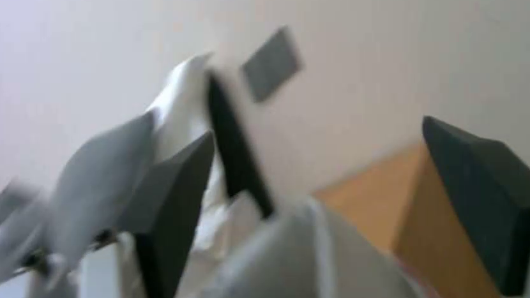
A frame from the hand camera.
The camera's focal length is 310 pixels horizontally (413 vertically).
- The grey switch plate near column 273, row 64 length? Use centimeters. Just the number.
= 16.3
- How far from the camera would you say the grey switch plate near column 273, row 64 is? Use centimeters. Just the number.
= 82.9
